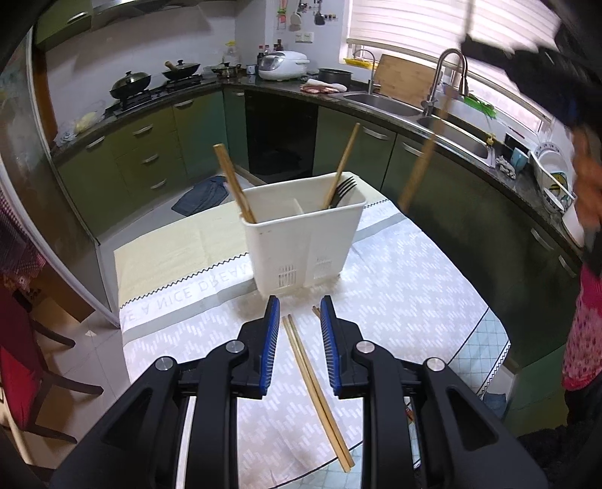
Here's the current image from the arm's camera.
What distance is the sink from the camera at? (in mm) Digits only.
869
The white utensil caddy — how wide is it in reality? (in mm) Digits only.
137
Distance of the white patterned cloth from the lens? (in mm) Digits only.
348
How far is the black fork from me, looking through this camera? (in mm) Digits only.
286
